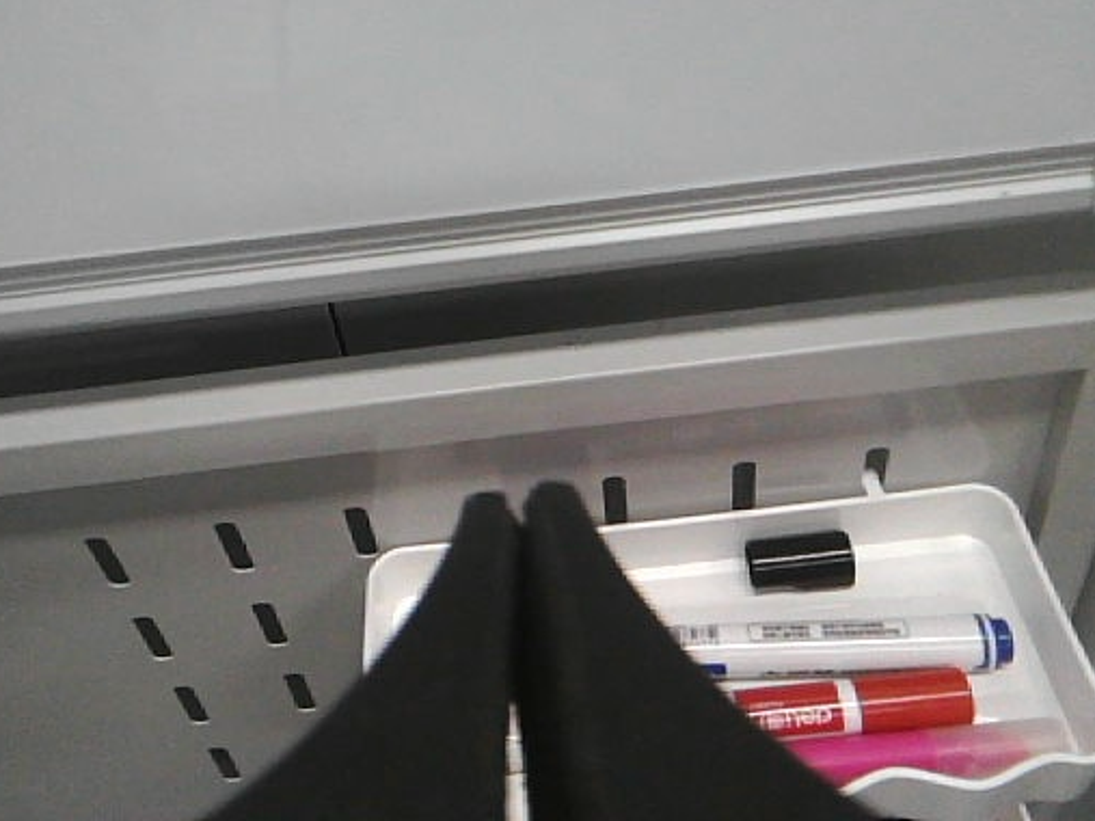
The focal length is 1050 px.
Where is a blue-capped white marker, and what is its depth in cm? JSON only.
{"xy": [869, 642], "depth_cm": 34.9}
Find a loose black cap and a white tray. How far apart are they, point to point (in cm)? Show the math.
Loose black cap: at (798, 558), depth ≈ 36.7 cm
White tray: at (1009, 545), depth ≈ 37.0 cm
Difference across the image ≈ 7.4 cm
Depth difference = 37.0 − 36.7 = 0.3 cm
Straight-line distance = √(difference across the image² + depth difference²) = √(7.4² + 0.3²) = 7.4 cm
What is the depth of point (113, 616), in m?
0.394
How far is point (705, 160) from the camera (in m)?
0.316
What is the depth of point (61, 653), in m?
0.405
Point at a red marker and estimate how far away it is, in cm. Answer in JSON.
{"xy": [858, 707], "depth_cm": 33.1}
